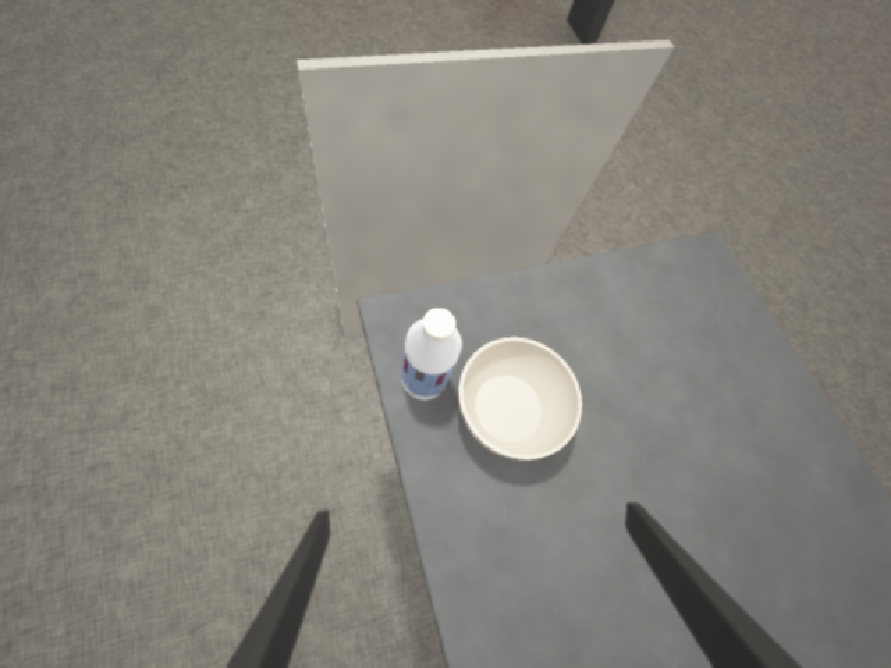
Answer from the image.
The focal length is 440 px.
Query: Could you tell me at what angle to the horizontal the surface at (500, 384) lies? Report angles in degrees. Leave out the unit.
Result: 1
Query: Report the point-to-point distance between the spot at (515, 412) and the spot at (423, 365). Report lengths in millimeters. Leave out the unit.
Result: 168
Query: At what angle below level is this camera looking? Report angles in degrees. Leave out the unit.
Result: 64
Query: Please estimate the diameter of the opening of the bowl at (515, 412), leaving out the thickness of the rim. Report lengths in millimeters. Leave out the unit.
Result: 137
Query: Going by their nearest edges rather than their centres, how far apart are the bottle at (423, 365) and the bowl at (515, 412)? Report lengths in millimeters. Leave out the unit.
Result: 12
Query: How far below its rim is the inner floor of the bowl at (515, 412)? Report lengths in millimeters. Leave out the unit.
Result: 56
